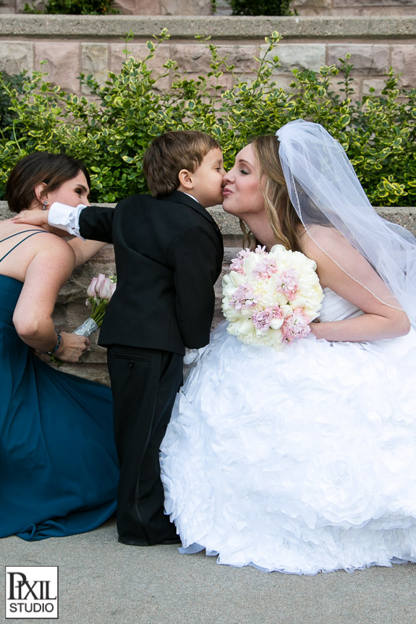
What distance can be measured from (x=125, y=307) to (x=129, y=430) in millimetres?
546

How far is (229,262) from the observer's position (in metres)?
3.53

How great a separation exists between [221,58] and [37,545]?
15.2 ft

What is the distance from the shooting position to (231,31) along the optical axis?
18.6 ft

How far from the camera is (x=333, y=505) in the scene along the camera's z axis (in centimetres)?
239

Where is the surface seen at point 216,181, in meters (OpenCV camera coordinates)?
(0.04, -0.61, 2.84)

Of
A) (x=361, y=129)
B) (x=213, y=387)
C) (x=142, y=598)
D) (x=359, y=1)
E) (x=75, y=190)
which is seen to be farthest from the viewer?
(x=359, y=1)

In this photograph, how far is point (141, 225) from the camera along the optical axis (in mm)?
2715

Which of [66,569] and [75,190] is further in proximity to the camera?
[75,190]

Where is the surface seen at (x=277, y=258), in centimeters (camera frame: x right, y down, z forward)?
(30, -23, 267)

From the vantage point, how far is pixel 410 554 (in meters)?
2.54

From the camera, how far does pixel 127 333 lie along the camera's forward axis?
2656 mm

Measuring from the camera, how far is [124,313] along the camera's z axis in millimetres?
2686

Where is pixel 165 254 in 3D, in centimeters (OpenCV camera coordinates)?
(-18, -25, 263)

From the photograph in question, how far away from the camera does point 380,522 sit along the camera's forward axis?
2.46m

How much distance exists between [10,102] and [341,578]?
4.33 m

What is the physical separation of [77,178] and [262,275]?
3.92 ft

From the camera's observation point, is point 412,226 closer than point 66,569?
No

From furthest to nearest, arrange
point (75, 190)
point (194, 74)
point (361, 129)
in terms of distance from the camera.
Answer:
point (194, 74) → point (361, 129) → point (75, 190)

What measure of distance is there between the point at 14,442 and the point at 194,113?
2721 millimetres

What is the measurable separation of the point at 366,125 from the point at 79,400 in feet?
9.89

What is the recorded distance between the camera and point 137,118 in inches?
162

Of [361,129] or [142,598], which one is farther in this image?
[361,129]
